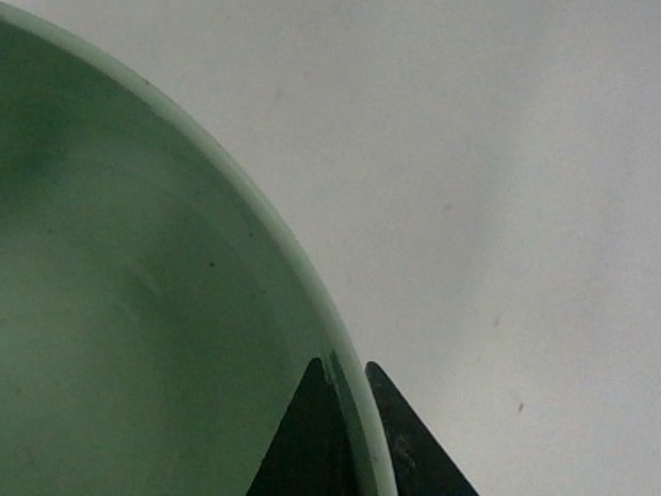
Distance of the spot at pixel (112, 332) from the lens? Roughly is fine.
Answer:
117mm
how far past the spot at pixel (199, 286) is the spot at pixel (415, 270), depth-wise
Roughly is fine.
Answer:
102mm
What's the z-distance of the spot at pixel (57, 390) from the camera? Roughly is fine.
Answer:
119mm
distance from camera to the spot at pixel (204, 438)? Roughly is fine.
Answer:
114mm
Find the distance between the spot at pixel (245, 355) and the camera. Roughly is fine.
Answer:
107mm
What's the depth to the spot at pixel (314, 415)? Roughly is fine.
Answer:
81mm
